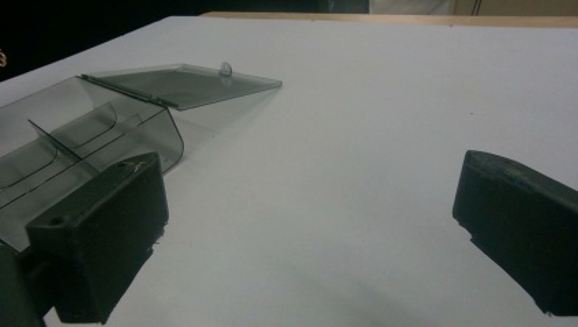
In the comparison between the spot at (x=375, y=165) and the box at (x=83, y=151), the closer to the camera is the spot at (x=375, y=165).
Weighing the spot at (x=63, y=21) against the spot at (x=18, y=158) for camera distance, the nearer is the spot at (x=18, y=158).
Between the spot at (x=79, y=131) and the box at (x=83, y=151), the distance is 1.9 inches.
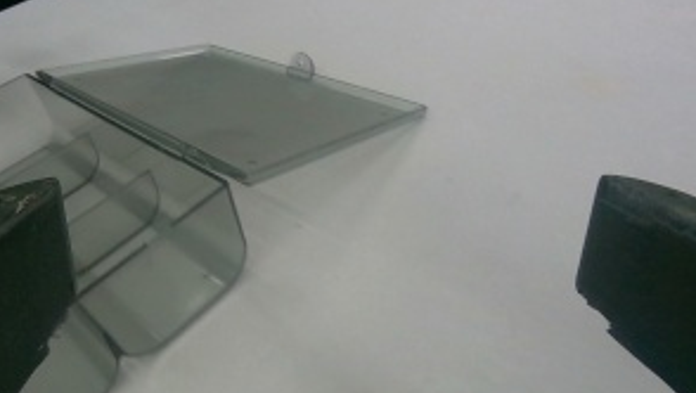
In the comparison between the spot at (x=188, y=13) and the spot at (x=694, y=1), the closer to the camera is the spot at (x=694, y=1).
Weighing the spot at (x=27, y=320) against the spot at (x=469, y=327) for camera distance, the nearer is the spot at (x=27, y=320).
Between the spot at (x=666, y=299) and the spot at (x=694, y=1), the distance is 13.2 inches.
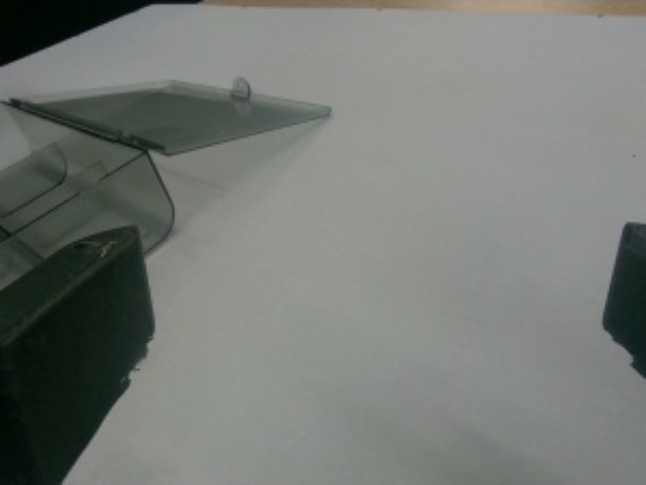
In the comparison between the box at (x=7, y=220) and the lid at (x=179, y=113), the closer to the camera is the box.
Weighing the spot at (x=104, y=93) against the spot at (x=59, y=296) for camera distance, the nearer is the spot at (x=59, y=296).
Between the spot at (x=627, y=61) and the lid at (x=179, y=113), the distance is 11.9 inches.
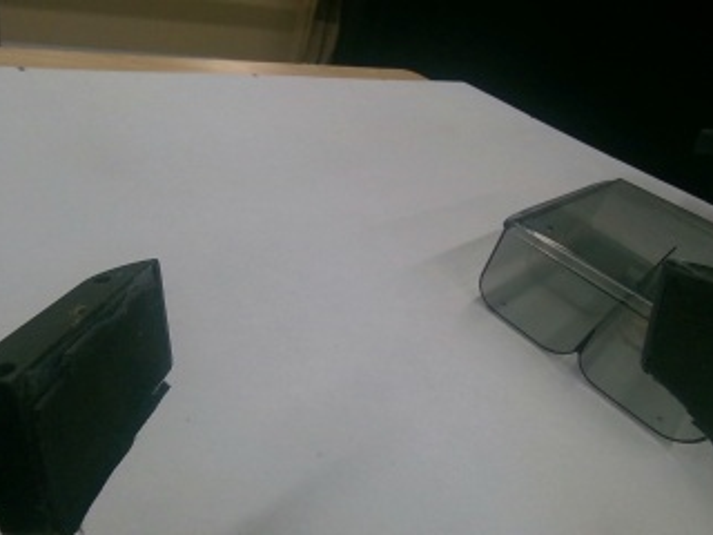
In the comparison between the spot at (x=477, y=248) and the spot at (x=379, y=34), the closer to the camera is the spot at (x=477, y=248).
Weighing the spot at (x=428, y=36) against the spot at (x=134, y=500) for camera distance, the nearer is the spot at (x=134, y=500).
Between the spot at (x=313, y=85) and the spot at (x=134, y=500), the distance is 18.2 inches.
